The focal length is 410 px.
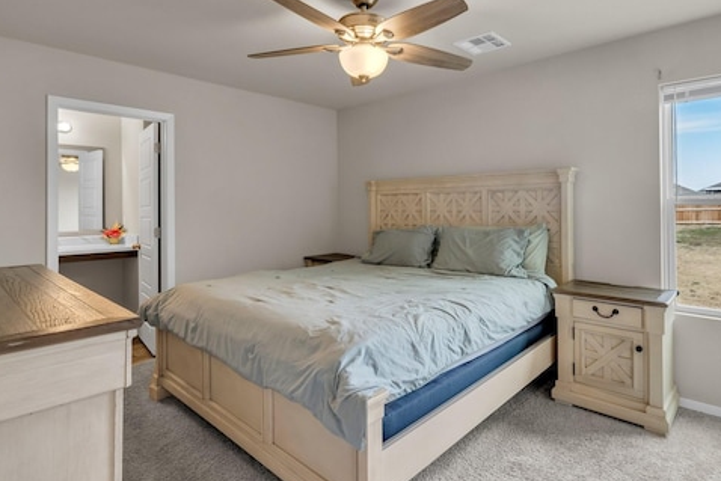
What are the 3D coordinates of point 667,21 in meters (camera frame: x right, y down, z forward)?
(2.00, -1.42, 2.45)

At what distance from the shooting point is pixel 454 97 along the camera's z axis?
3.82m

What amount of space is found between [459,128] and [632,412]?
8.61ft

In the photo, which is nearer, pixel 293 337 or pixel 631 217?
pixel 293 337

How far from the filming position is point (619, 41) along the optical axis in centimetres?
276

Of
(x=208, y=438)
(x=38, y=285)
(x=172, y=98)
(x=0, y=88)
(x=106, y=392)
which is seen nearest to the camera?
(x=106, y=392)

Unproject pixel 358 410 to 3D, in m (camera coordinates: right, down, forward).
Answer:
(0.00, 0.60, 1.51)

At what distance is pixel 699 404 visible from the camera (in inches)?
100

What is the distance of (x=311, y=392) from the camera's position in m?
1.66

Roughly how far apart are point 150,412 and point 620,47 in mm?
4056

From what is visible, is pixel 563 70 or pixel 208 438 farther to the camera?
pixel 563 70

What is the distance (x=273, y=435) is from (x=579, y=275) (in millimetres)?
2480

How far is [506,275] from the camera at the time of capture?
299cm

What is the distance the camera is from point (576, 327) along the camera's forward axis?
2.68 m

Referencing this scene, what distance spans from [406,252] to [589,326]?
1567 mm

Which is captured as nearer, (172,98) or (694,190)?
(694,190)

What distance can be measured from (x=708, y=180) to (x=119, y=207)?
5908mm

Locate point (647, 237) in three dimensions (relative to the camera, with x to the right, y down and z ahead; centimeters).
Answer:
(203, -2, 273)

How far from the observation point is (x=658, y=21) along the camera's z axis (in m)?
2.45

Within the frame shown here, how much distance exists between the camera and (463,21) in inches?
99.3

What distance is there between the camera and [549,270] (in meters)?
3.21

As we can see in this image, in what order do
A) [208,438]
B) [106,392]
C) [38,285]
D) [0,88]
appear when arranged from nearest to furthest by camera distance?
[106,392], [38,285], [208,438], [0,88]

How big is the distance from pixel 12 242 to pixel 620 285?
4333 mm
